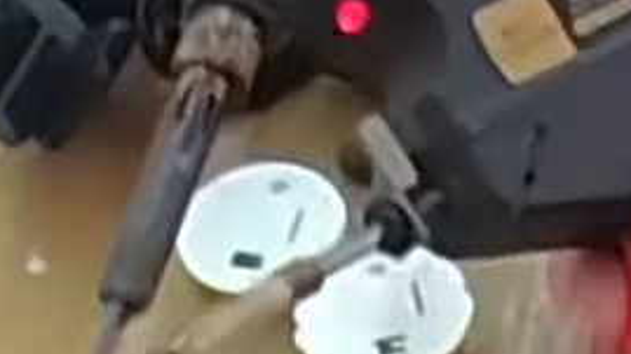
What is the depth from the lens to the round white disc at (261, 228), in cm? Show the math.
Opposite edges: (178, 259), (332, 182)
Physical size parallel to the image plane ≈ 4.0 cm
Size in the image = √((332 − 178)² + (259 − 182)²) = 172 px
Focal length ≈ 1780 px
Distance = focal length × physical size / size in the image = 1780 × 4.0 / 172 = 41.4 cm
